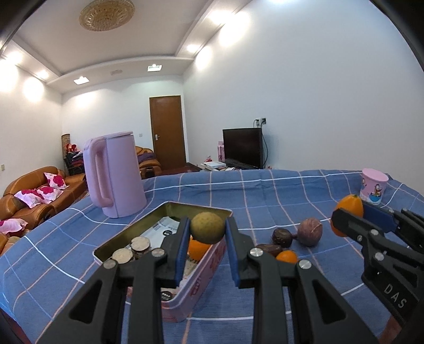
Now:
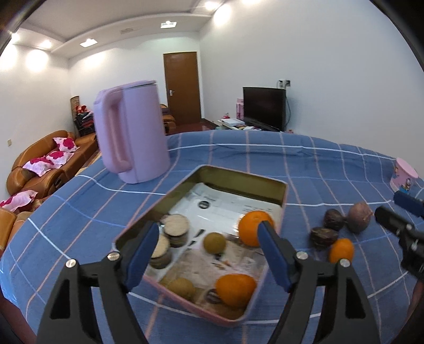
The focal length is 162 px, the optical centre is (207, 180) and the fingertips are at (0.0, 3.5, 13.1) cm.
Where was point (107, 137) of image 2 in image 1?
[94, 178]
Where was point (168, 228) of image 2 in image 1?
[134, 245]
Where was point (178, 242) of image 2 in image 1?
[140, 255]
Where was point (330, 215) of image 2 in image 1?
[276, 233]
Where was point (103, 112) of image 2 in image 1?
[90, 158]
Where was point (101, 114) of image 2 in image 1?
[88, 159]
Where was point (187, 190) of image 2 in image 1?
[155, 222]
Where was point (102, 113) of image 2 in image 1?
[90, 159]
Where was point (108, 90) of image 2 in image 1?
[94, 139]
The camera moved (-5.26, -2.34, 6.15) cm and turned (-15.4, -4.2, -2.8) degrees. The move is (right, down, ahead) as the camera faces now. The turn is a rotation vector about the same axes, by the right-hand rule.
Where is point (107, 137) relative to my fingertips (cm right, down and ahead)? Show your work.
Match in image 1: (94, 178)
Lens distortion: too large to triangulate
Depth by eye ≈ 22.8 cm
Right of the camera ≈ -16.6 cm
Down from the camera ≈ -7.3 cm
Offset = (right, down, depth) - fingertips = (-16.6, -7.3, 22.8) - (0.0, 3.5, 13.1) = (-16.6, -10.8, 9.7) cm
Between the fingers? no
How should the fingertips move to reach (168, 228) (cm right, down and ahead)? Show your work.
Match in image 1: (134, 245)
Lens distortion: too large to triangulate
Depth by eye ≈ 18.2 cm
Right of the camera ≈ -4.6 cm
Down from the camera ≈ 5.6 cm
Offset = (right, down, depth) - fingertips = (-4.6, 5.6, 18.2) - (0.0, 3.5, 13.1) = (-4.6, 2.1, 5.1) cm
Between the fingers? no
